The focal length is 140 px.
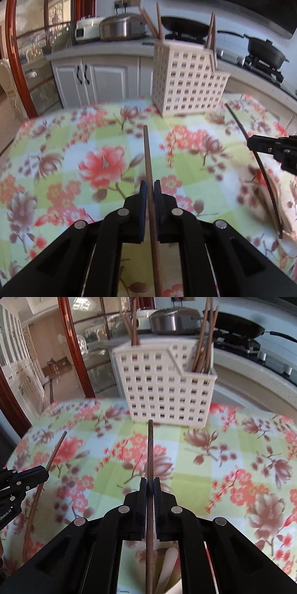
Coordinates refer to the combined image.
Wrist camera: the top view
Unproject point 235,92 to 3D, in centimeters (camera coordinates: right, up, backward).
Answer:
(34.3, 22.5, -44.8)

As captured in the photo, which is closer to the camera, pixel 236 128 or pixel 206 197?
pixel 206 197

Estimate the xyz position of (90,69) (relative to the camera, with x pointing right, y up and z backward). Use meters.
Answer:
(-0.328, 0.447, -0.660)

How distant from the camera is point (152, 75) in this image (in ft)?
1.862

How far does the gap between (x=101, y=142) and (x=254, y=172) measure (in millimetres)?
278

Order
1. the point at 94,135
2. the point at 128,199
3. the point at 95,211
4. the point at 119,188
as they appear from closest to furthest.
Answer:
1. the point at 128,199
2. the point at 95,211
3. the point at 119,188
4. the point at 94,135

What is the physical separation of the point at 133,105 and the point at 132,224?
0.908 ft

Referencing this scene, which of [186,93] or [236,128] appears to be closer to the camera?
[186,93]

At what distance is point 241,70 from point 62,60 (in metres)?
0.996

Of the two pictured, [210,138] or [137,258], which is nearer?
[137,258]

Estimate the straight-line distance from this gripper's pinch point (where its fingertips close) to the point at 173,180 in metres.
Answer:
0.068

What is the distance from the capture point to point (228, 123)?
287 mm

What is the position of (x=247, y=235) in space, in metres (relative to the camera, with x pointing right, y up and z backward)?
(0.135, -0.118, -0.129)

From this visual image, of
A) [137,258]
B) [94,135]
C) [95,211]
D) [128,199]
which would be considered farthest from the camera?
[94,135]

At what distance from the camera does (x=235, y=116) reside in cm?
31.1

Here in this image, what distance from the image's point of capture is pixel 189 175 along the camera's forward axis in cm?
19.4

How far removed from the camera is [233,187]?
0.180 m

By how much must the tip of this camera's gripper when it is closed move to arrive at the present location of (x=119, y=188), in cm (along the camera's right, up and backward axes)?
(-3.9, -1.6, -4.7)

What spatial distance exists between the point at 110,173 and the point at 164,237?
0.141 m

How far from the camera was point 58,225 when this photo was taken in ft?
0.436

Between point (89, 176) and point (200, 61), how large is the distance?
25.7 cm

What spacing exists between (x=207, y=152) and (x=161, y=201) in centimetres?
16.4

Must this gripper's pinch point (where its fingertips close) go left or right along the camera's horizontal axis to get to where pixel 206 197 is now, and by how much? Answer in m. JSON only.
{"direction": "right", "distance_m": 0.077}

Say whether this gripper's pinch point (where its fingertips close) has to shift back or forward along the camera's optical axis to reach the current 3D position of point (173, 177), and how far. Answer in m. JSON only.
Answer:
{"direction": "forward", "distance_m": 0.061}

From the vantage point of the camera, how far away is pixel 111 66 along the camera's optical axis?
1.996 ft

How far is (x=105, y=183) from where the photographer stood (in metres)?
0.180

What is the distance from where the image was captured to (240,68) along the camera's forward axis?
38.6cm
